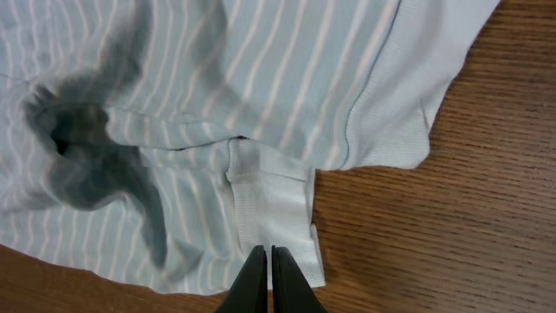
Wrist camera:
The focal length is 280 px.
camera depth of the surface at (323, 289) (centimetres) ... 13.2
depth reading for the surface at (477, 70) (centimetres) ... 10.0
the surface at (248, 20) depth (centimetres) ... 11.3
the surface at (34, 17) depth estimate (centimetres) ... 13.9
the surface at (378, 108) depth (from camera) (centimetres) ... 10.2
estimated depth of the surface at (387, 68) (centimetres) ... 9.9
